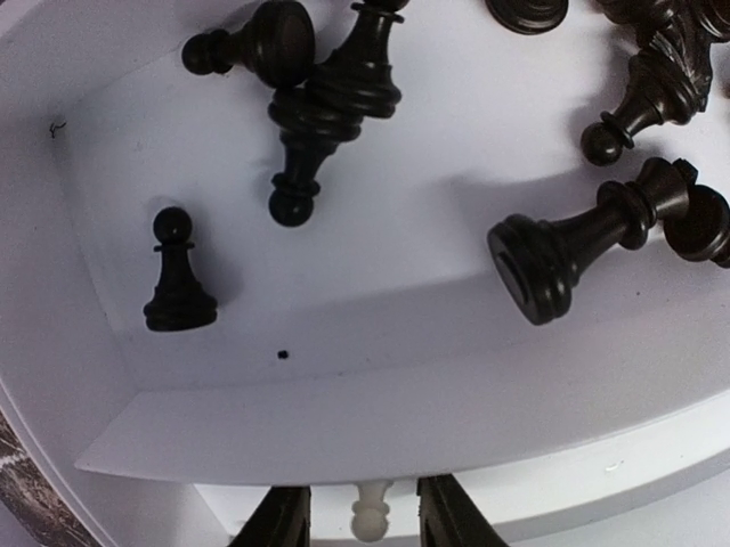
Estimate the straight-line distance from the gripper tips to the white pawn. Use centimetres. 1.2cm
